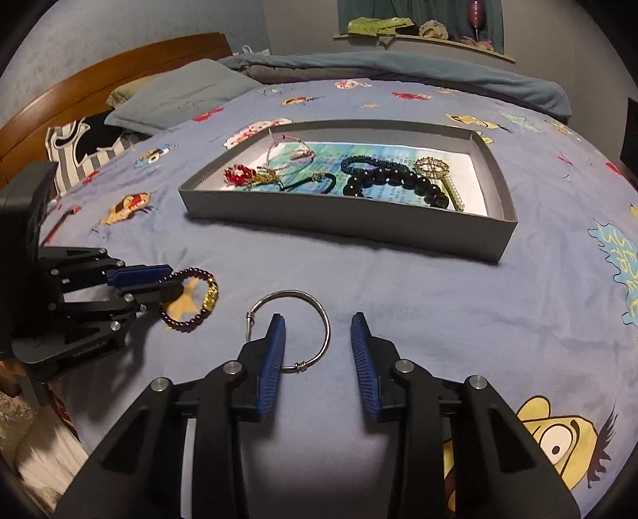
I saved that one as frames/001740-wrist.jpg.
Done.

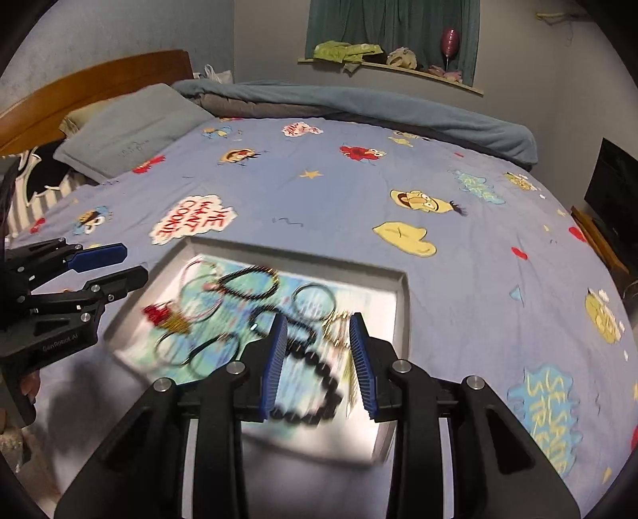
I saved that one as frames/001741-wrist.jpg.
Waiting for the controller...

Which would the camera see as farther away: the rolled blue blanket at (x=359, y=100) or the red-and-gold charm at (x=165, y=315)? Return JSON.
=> {"answer": "rolled blue blanket"}
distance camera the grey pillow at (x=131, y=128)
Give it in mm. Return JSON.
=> {"answer_mm": 632}
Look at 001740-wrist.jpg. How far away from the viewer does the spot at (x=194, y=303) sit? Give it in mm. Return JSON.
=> {"answer_mm": 151}
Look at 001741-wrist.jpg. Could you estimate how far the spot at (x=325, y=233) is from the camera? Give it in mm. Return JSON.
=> {"answer_mm": 357}
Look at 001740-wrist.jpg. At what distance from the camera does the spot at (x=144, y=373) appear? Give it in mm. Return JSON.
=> {"answer_mm": 118}
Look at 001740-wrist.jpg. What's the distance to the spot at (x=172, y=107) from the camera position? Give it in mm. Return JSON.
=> {"answer_mm": 643}
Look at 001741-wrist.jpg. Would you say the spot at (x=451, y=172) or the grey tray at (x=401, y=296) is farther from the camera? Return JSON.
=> {"answer": "spot at (x=451, y=172)"}
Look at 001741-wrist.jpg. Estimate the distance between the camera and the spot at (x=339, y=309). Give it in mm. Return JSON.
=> {"answer_mm": 255}
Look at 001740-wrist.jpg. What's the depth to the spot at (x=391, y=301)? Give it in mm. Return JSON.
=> {"answer_mm": 127}
